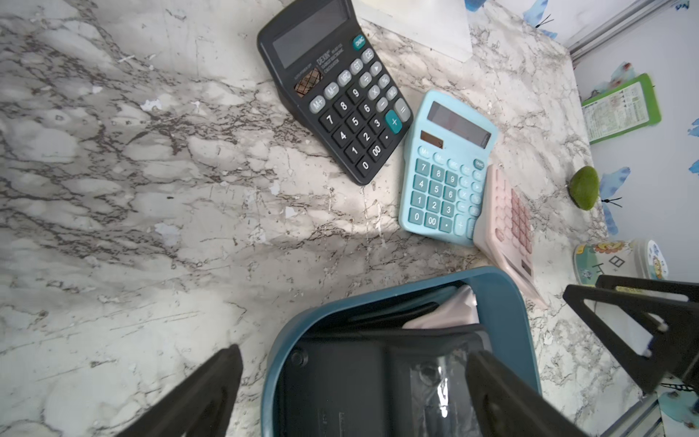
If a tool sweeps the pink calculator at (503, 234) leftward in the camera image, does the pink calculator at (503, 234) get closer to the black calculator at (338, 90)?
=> Yes
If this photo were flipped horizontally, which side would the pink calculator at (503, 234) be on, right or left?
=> Left
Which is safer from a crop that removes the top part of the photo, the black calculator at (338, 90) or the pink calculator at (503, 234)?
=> The pink calculator
